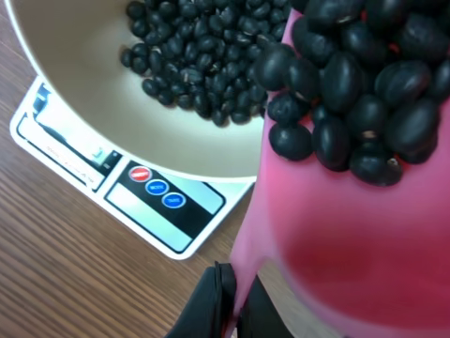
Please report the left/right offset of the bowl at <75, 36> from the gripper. Left: 7.3 centimeters
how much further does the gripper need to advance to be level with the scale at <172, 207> About 10.7 centimeters
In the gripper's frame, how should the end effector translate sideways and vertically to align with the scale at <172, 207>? Left: 4.1 centimeters, then down: 4.0 centimeters
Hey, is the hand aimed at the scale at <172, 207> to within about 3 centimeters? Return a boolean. False
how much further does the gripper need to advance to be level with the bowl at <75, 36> About 8.0 centimeters
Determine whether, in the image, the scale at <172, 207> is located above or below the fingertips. Above
